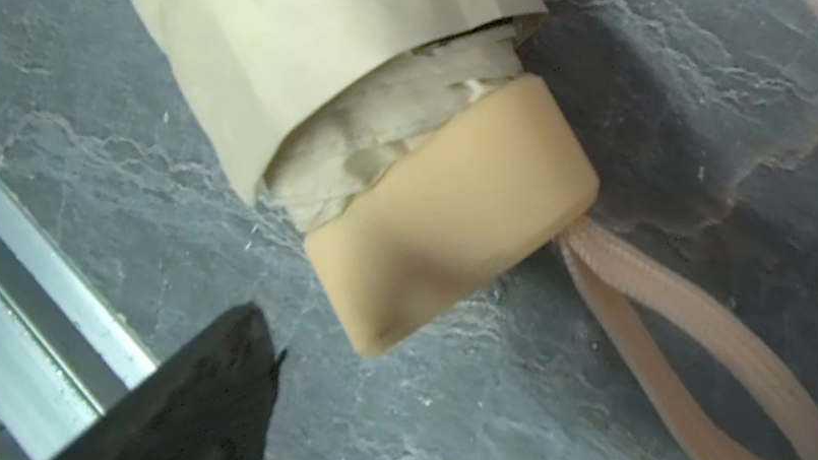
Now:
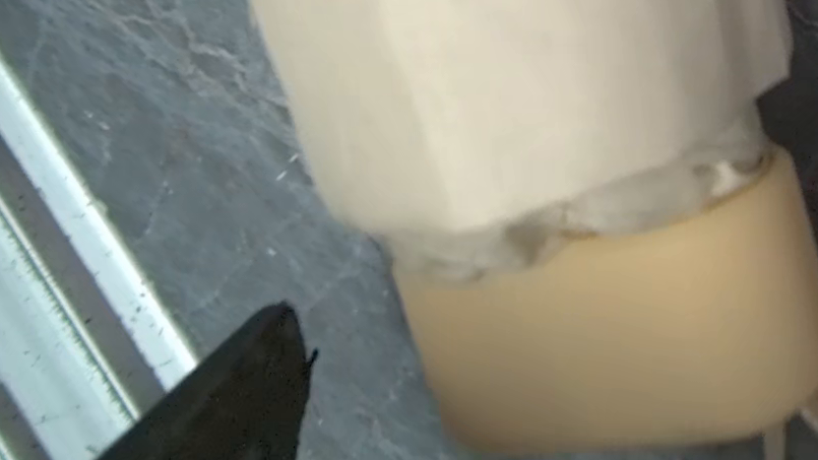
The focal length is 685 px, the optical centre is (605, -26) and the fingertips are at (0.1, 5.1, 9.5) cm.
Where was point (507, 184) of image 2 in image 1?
[299, 100]
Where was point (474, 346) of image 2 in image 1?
[350, 264]
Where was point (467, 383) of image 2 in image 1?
[347, 284]
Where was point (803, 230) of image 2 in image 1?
[548, 110]
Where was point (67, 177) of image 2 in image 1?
[94, 304]
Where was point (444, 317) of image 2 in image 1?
[327, 246]
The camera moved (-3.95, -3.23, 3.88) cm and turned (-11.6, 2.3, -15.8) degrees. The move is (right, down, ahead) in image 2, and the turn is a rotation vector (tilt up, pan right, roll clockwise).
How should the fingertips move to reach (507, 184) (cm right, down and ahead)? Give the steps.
In image 1: (299, 100)
Lens distortion: small
Corrected for the turn = (299, 100) rotated by (11.6, -2.3, 15.8) degrees = (263, -130)
Shift in y = -130 - 184 = -314 px
Pixels from centre = -130 - (-26) = -104 px
Depth = (focal length * move down - pixels from centre * move ahead) / shift = (685 * (-3.23) - (-104) * 3.88) / (-314) = (-2212.55 - (-403.52)) / (-314) = -1809.03 / (-314) = 5.8 cm
Right of the camera = (x - centre x) * depth / focal length = (507 - 605) * 5.8 / 685 = -0.8 cm
Down from the camera = (y - centre y) * depth / focal length = (184 - (-26)) * 5.8 / 685 = 1.8 cm
From the fingertips = (right, down, depth) - fingertips = (-0.8, 1.8, 5.8) - (0.1, 5.1, 9.5) = (-0.9, -3.3, -3.7) cm
If I closed now, would that point be between the fingertips? no
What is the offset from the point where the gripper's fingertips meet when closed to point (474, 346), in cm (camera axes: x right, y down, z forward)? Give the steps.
In image 1: (350, 264)
Lens distortion: small
Corrected for the turn = (350, 264) rotated by (11.6, -2.3, 15.8) degrees = (284, 37)
Shift in y = 37 - 346 = -309 px
Pixels from centre = 37 - (-26) = 63 px
Depth = (focal length * move down - pixels from centre * move ahead) / shift = (685 * (-3.23) - 63 * 3.88) / (-309) = (-2212.55 - 244.44) / (-309) = -2456.99 / (-309) = 8.0 cm
Right of the camera ≈ -1.5 cm
Down from the camera ≈ 4.0 cm
From the fingertips = (right, down, depth) - fingertips = (-1.5, 4.0, 8.0) - (0.1, 5.1, 9.5) = (-1.6, -1.1, -1.5) cm
If I closed now, would that point be between the fingertips? maybe
